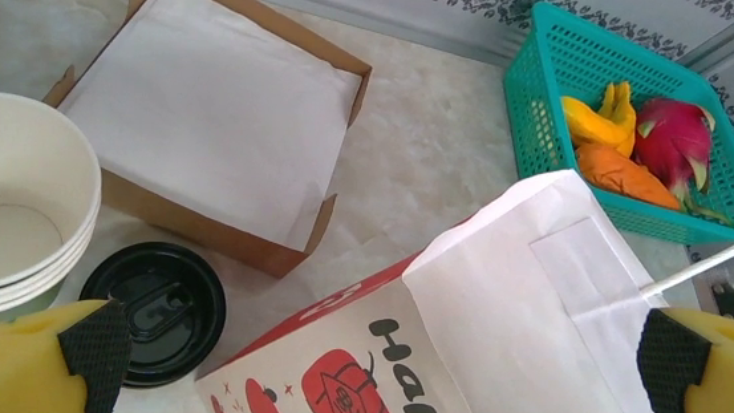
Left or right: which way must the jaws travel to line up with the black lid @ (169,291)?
left
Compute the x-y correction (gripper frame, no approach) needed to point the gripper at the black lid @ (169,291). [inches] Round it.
left by 6 in; down by 7 in
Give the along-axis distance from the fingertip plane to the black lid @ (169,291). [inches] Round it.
8 in
